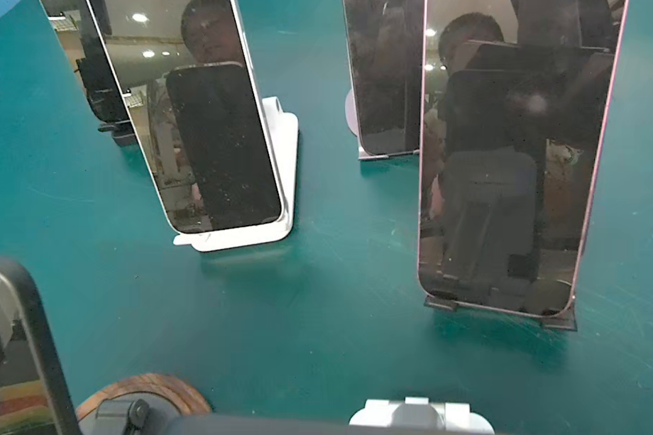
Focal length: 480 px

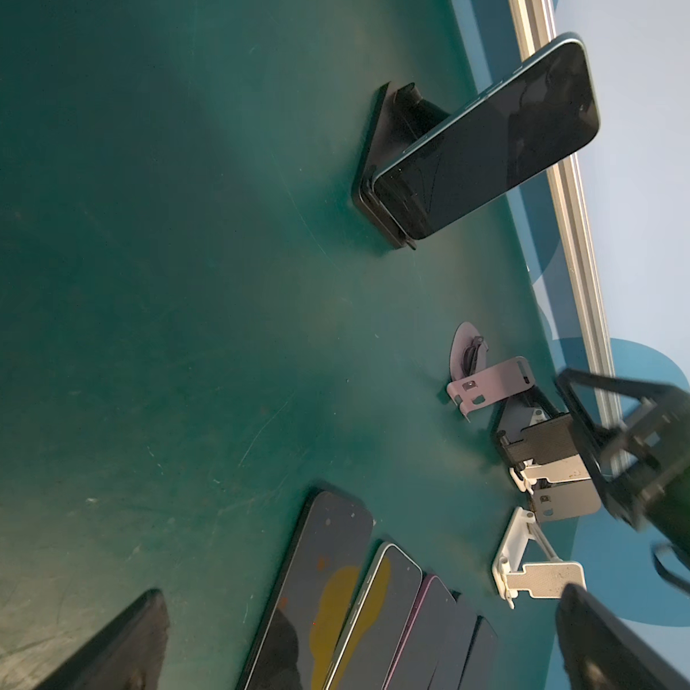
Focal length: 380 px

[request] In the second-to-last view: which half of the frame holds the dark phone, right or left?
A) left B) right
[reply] A) left
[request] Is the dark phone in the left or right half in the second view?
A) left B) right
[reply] B) right
